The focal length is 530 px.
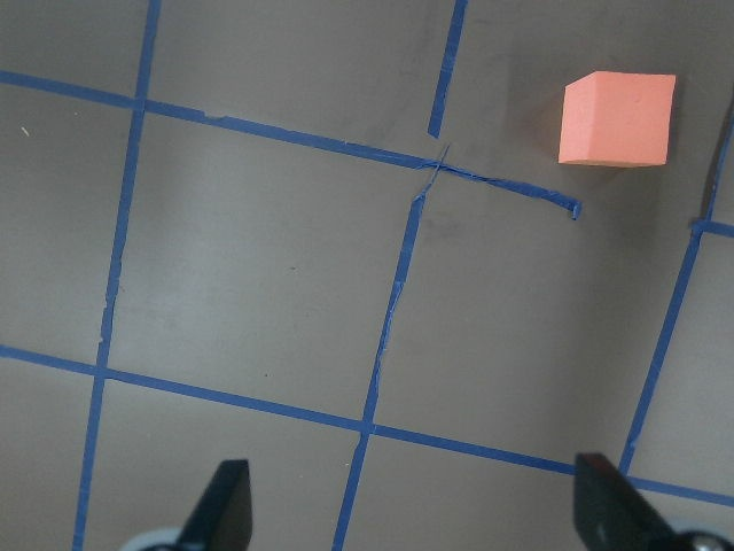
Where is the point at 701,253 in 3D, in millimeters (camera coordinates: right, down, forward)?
(283, -21, 451)

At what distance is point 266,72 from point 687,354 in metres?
0.433

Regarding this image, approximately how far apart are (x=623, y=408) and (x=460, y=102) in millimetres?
303

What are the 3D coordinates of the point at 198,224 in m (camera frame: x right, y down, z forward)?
(-0.146, -0.046, 0.457)

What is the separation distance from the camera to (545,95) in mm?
435

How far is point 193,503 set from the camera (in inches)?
19.60

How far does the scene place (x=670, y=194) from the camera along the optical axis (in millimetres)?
445

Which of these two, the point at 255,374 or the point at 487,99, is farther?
the point at 255,374

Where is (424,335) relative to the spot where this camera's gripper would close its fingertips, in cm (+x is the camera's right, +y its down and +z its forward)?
(3.7, -0.7, 30.8)

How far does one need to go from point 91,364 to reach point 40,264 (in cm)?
9.8

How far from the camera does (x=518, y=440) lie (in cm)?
48.1

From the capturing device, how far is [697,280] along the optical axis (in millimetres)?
455

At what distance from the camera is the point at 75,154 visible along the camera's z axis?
1.479 feet

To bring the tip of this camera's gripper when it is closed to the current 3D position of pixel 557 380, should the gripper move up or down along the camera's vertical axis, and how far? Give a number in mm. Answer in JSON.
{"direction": "down", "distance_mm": 33}

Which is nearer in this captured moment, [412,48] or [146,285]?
[412,48]

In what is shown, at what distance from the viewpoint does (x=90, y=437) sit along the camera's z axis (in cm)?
49.0

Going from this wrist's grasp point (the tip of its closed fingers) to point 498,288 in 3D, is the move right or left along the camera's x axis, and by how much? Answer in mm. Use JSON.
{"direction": "right", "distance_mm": 100}

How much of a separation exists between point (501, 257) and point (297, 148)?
0.196 metres

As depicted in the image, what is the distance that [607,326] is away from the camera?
0.463 metres

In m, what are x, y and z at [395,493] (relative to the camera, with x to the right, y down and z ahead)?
(0.025, 0.199, 0.492)

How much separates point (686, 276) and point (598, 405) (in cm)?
13.5

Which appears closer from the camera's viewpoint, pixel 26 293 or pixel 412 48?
pixel 412 48

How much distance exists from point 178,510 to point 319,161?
1.143ft

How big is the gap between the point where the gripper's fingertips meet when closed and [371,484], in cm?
35.6

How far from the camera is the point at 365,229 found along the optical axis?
0.455m
